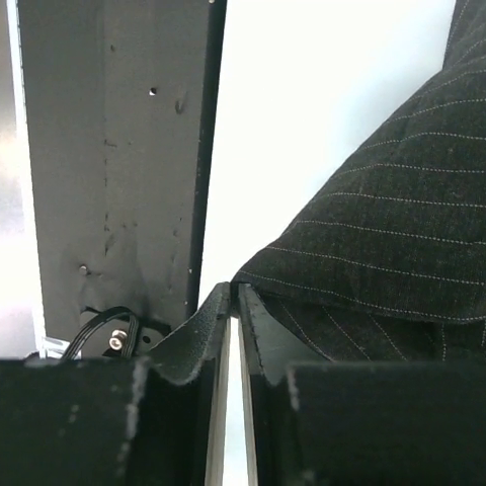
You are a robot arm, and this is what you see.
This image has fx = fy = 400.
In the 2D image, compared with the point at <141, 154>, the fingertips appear lower.
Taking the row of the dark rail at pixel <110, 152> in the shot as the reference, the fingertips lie below it.
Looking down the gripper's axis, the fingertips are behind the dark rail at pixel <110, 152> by 116 mm.
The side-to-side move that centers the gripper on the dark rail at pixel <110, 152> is 76 mm to the left.
